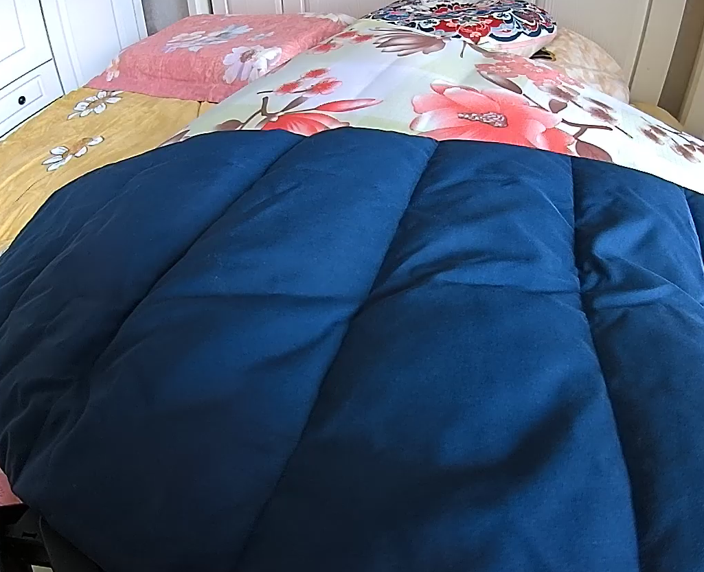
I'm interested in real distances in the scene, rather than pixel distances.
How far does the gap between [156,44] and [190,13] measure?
46.6 cm

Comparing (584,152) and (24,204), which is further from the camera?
(24,204)

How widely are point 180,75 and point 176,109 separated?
0.363ft

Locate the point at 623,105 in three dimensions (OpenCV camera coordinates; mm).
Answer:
(160, -109, 199)

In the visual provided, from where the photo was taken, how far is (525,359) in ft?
0.24

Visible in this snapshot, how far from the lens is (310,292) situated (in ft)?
0.29

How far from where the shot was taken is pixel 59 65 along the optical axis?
1199mm

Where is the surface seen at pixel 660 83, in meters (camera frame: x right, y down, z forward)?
(0.642, -0.433, 0.644)

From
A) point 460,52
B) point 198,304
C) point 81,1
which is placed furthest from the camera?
point 81,1

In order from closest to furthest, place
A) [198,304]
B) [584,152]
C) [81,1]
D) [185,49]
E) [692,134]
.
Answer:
1. [198,304]
2. [584,152]
3. [692,134]
4. [185,49]
5. [81,1]

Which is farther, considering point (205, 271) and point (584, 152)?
point (584, 152)

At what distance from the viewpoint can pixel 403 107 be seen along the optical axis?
184 millimetres

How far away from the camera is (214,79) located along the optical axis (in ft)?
2.50

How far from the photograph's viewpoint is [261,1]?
1.05 meters

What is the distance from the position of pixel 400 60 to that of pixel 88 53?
1.73 metres

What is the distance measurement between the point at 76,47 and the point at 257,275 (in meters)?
1.83

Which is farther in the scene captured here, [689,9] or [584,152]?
[689,9]

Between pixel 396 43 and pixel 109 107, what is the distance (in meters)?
0.90

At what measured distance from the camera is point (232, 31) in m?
0.88

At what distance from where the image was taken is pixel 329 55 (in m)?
0.24

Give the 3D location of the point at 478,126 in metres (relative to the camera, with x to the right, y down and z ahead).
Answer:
(0.054, -0.069, 0.168)

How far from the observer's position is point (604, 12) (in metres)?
0.62

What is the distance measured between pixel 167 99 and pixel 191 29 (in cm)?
32.7
